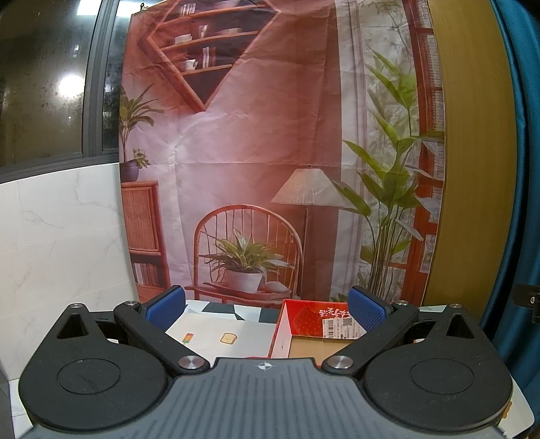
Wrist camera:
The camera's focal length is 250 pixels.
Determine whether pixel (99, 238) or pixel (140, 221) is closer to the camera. pixel (140, 221)
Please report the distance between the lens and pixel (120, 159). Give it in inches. 33.8 in
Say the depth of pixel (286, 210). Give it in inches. 33.0 in
